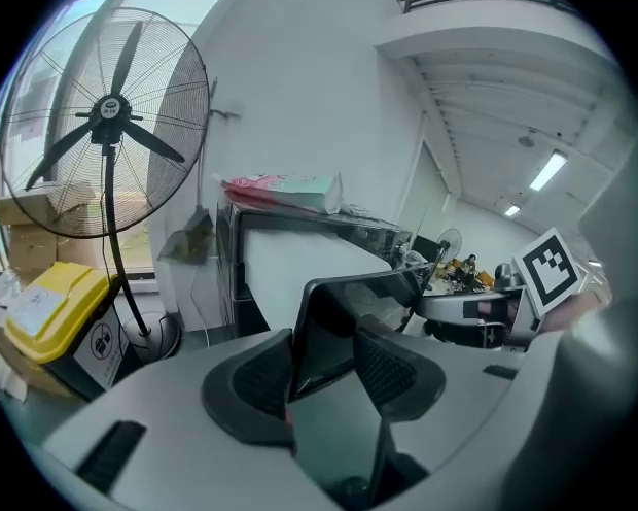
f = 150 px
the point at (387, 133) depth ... 1178 millimeters
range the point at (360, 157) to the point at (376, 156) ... 224 millimeters
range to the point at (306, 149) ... 855 millimeters
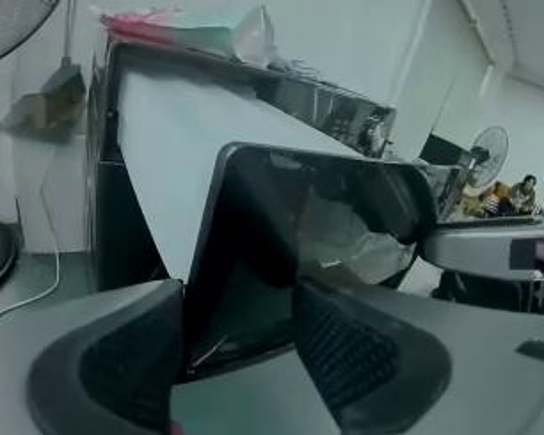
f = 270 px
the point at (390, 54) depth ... 1580 millimeters
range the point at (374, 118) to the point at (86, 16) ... 887 millimeters
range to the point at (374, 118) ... 500 millimeters
